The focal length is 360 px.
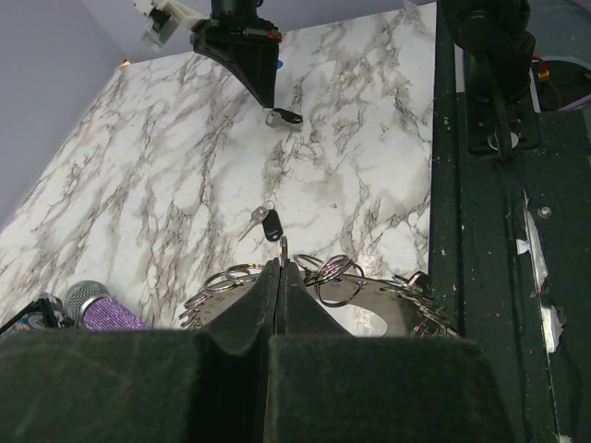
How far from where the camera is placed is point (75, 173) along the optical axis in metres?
0.656

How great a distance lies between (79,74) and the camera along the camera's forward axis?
0.778m

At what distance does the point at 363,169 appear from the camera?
44.7 cm

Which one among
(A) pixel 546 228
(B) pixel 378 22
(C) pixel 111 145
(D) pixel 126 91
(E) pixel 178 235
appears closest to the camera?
(A) pixel 546 228

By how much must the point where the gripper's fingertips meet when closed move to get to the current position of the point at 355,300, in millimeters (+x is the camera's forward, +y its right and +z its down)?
(14, 32, 15)

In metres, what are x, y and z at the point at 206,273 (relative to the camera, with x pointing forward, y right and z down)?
(0.435, -0.110, 0.058)

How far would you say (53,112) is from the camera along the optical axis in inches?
28.53

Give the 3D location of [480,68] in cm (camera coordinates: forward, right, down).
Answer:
(39.6, 20.2, -17.4)

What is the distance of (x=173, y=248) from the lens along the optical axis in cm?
47.4

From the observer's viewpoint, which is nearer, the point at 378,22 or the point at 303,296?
the point at 303,296

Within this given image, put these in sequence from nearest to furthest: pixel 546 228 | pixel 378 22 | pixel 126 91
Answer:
1. pixel 546 228
2. pixel 378 22
3. pixel 126 91

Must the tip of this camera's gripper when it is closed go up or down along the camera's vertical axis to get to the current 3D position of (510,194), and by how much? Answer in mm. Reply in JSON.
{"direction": "up", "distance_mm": 51}

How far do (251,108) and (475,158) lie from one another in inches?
13.85

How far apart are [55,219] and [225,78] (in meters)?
0.382

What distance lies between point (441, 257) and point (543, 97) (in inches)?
9.77

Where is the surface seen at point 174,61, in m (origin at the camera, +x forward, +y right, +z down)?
(0.777, -0.266, -0.356)

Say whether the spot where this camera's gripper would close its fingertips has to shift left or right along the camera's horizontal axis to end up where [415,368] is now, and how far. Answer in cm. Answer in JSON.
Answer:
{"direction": "right", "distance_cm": 1.7}

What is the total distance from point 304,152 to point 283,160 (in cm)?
3.0

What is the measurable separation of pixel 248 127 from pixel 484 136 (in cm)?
33.2

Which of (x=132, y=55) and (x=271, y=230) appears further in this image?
(x=132, y=55)

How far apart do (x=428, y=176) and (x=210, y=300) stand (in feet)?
1.056

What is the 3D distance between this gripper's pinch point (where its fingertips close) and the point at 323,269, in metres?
0.018

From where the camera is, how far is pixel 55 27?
728 mm

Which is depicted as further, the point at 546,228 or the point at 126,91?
the point at 126,91

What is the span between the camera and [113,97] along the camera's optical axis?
0.776 meters

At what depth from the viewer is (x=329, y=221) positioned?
1.382 feet

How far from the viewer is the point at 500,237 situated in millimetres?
349
